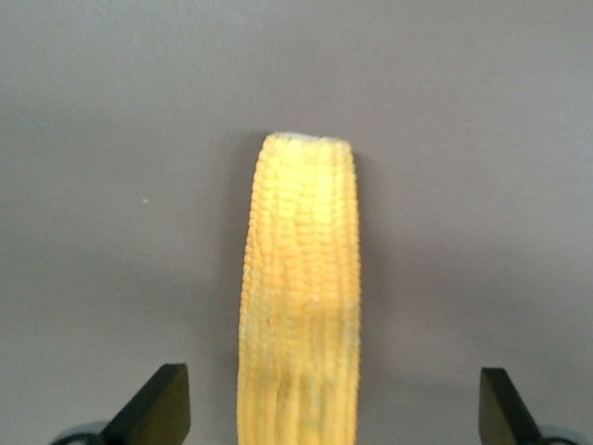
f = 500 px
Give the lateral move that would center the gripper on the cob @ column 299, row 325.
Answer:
16 millimeters to the left
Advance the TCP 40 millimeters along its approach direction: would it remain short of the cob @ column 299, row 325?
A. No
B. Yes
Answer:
A
